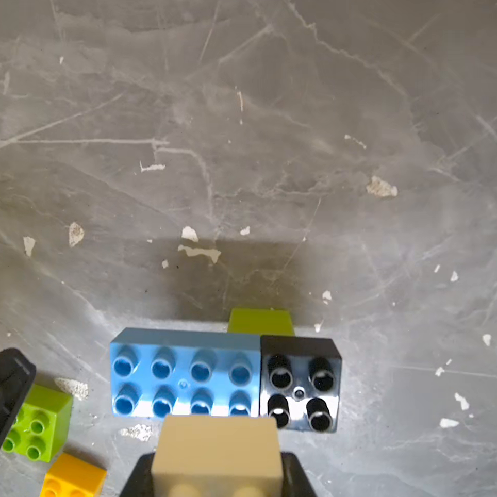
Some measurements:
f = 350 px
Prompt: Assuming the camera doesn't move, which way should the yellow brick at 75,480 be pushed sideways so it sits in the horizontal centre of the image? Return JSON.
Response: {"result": "right"}

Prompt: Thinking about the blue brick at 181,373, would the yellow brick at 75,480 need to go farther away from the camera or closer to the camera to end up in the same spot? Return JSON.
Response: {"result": "closer"}

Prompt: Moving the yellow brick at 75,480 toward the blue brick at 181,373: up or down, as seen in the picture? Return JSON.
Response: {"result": "up"}

